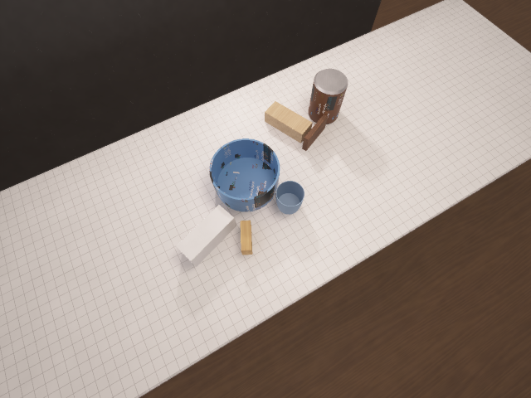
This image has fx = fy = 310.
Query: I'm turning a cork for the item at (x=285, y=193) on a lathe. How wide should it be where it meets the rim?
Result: About 55 mm
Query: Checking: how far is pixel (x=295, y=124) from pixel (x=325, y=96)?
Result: About 90 mm
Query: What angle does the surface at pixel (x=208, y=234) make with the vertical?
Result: About 90°
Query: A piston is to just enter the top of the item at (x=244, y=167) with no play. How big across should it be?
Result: About 134 mm
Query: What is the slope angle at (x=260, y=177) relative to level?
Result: About 0°
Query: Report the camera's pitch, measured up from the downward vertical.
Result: About 24°
